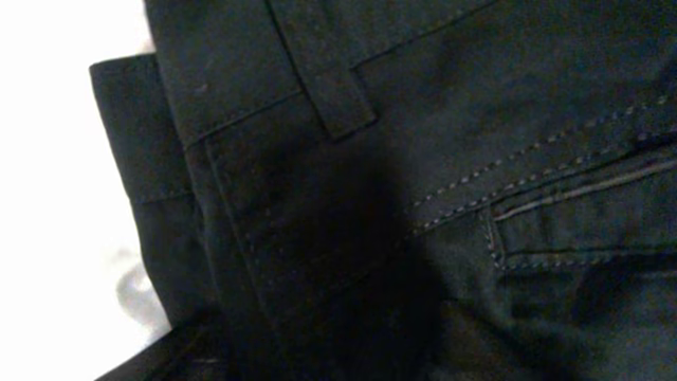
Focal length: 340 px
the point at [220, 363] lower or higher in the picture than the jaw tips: lower
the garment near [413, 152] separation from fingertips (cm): 4.9
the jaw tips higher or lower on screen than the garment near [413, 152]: lower
